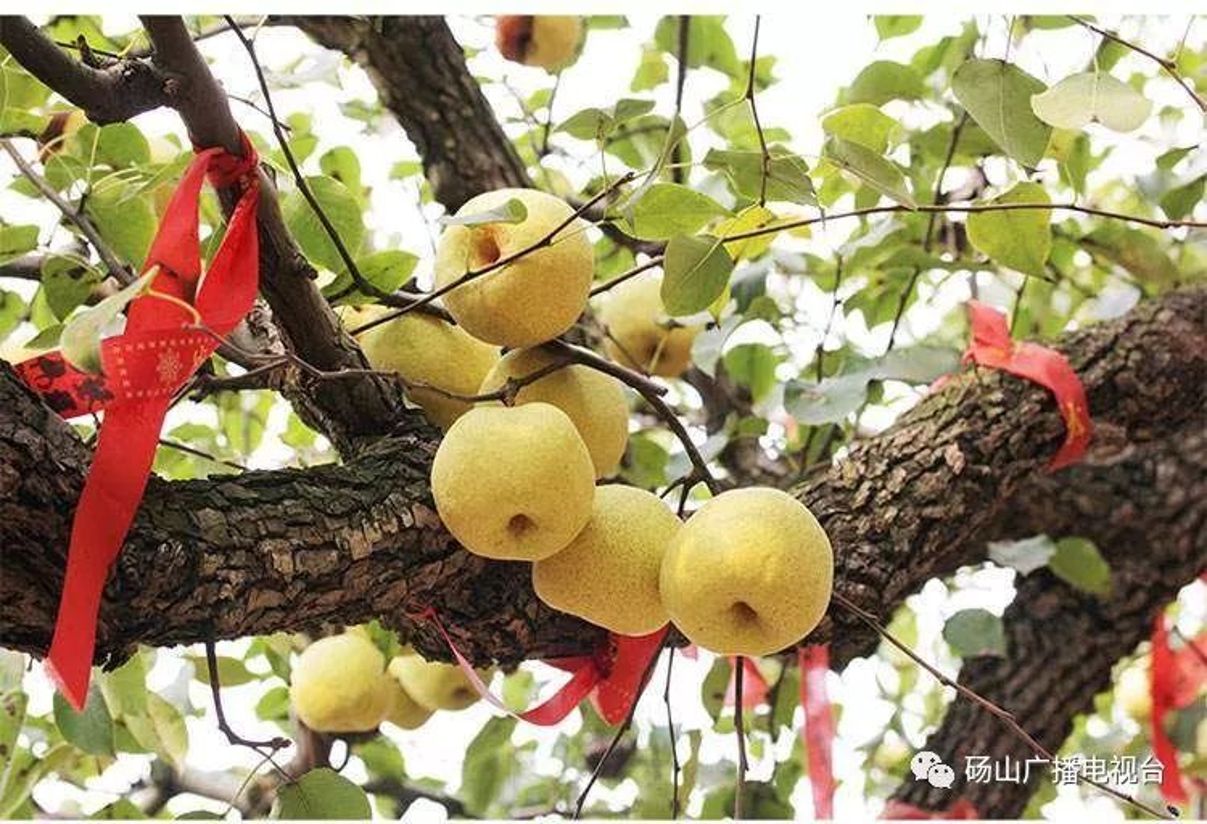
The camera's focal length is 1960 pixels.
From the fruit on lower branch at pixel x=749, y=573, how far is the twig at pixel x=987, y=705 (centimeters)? 18.0
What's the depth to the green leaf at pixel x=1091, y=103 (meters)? 1.008
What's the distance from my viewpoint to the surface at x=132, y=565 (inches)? 37.4
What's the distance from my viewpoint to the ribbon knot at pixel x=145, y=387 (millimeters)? 957
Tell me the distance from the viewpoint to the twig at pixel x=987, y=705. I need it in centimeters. 106.8
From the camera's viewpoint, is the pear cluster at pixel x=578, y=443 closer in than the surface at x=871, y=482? Yep.
